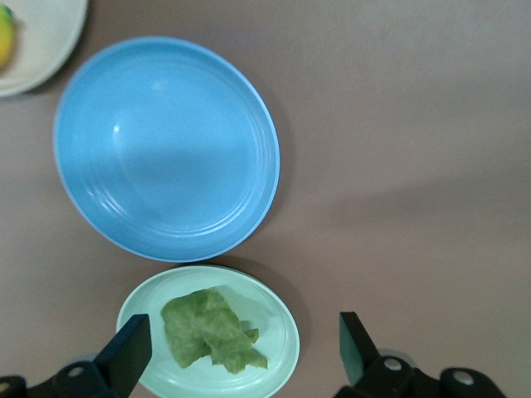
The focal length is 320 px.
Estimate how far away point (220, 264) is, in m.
0.342
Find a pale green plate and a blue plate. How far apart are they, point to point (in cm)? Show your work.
Pale green plate: pixel (257, 306), depth ≈ 34.2 cm
Blue plate: pixel (167, 144), depth ≈ 29.6 cm
Difference across the image ≈ 18.4 cm
Depth difference = 34.2 - 29.6 = 4.6 cm
Straight-line distance = √(difference across the image² + depth difference²) = √(18.4² + 4.6²) = 19.0 cm
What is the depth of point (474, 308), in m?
0.347
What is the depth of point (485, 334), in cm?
35.8
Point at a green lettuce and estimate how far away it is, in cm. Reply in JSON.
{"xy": [202, 325], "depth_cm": 33.2}
